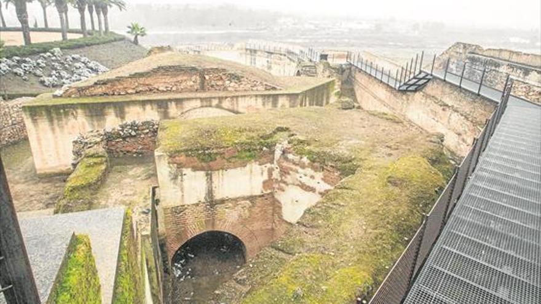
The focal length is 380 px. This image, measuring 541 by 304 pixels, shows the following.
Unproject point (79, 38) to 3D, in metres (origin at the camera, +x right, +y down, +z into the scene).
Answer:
(-16.46, -9.75, 32.69)

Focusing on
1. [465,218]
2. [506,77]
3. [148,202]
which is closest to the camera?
[465,218]

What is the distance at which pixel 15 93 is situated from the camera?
1934 cm

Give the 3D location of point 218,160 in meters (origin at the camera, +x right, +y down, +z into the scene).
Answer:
(-1.29, 0.21, 9.41)

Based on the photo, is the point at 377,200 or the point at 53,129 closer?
the point at 377,200

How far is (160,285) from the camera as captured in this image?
845 cm

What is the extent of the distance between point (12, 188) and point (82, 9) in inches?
1095

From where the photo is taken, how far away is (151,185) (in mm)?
9383

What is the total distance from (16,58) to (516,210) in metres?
26.8

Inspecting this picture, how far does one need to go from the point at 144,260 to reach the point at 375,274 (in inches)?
156

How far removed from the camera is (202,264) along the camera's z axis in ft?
34.9

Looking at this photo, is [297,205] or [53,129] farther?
[53,129]

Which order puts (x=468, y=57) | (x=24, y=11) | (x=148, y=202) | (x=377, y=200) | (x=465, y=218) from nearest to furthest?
(x=465, y=218), (x=377, y=200), (x=148, y=202), (x=468, y=57), (x=24, y=11)

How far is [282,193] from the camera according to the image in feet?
32.4

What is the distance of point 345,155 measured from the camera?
28.7ft

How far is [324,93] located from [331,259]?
13.0m

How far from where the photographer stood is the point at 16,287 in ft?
6.77

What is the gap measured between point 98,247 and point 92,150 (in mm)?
6905

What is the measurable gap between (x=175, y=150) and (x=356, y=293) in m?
5.91

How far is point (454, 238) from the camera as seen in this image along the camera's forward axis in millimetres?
4812

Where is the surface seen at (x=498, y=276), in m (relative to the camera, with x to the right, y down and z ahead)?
(2.53, 1.38, 4.19)

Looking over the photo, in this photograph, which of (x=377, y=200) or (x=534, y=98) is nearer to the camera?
(x=377, y=200)

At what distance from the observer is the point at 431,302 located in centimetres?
382
